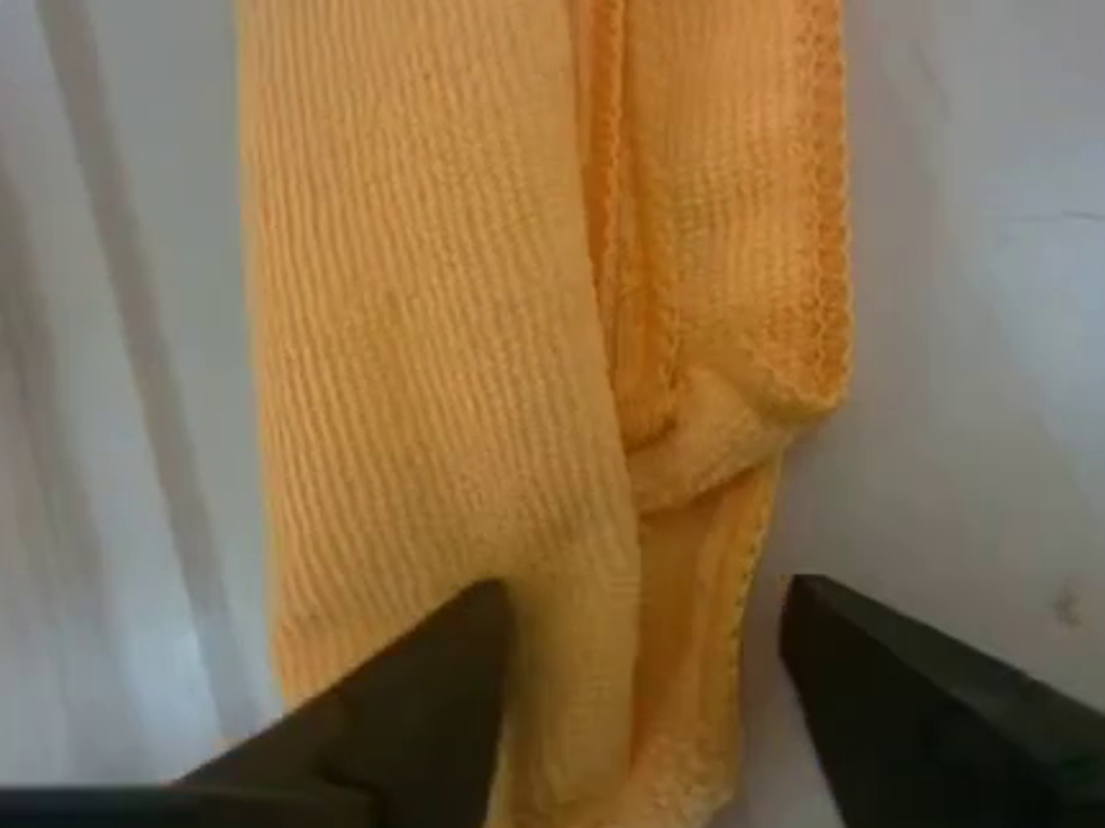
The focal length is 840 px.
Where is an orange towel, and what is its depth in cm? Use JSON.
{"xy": [544, 170], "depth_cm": 10.1}
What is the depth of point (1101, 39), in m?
0.096
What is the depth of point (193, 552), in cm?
13.7
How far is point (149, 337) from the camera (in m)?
0.137
